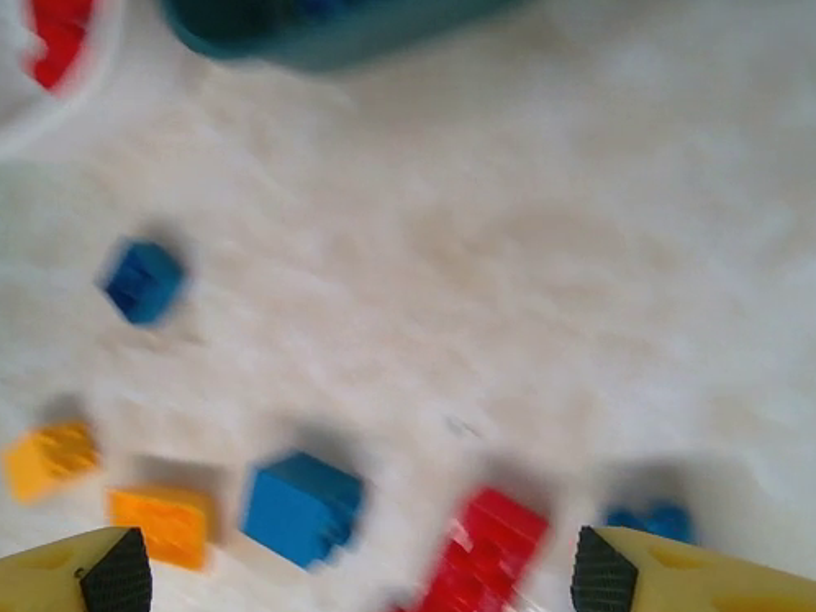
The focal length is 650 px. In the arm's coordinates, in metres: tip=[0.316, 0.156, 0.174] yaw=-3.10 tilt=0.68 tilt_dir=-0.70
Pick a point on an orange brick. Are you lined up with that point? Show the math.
Orange brick: pixel (174, 517)
Spot straight below the gripper: (590, 406)
Gap right in the image ≈ -0.188 m
Gap up in the image ≈ -0.064 m
Image right, in the arm's axes = (cos(yaw), sin(yaw)) = (cos(-3.10), sin(-3.10)) = (-0.999, -0.042)
Image up, in the arm's axes = (-sin(yaw), cos(yaw)) = (0.042, -0.999)
Move = gap right · image right + gap up · image up = -0.188 · (-0.999, -0.042) + (-0.064) · (0.042, -0.999) = (0.185, 0.072) m
New position = tip + move = (0.316, 0.156) + (0.185, 0.072) = (0.501, 0.228) m
Distance to move = √(0.185² + 0.072²) = 0.199 m
Lined up (within 0.02 m)? 0.199 ≥ 0.02, so no
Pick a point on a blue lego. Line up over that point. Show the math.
Blue lego: pixel (302, 509)
Spot straight below the gripper: (590, 406)
Gap right in the image ≈ -0.105 m
Gap up in the image ≈ -0.045 m
Image right, in the arm's axes = (cos(yaw), sin(yaw)) = (cos(-3.10), sin(-3.10)) = (-0.999, -0.042)
Image up, in the arm's axes = (-sin(yaw), cos(yaw)) = (0.042, -0.999)
Move = gap right · image right + gap up · image up = -0.105 · (-0.999, -0.042) + (-0.045) · (0.042, -0.999) = (0.103, 0.049) m
New position = tip + move = (0.316, 0.156) + (0.103, 0.049) = (0.419, 0.205) m
Distance to move = √(0.103² + 0.049²) = 0.114 m
Lined up already (within 0.02 m)? 0.114 ≥ 0.02, so no
